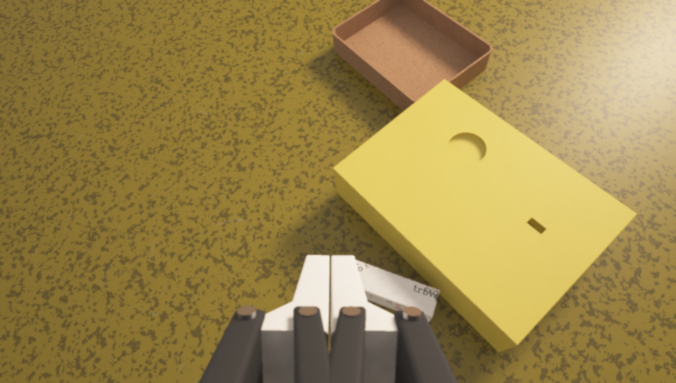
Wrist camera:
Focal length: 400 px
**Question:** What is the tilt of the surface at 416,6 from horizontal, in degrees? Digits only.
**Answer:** 90

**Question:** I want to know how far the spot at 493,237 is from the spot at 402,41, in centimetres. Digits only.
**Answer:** 25

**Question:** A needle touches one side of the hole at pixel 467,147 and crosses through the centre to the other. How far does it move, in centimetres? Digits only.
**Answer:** 3

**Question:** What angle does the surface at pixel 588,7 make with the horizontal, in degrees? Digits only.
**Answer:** 0

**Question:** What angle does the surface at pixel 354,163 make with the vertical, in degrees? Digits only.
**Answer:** 90

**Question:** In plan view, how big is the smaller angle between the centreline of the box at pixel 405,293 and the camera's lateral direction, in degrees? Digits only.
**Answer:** 22

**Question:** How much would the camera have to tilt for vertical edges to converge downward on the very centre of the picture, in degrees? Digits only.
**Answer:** 28

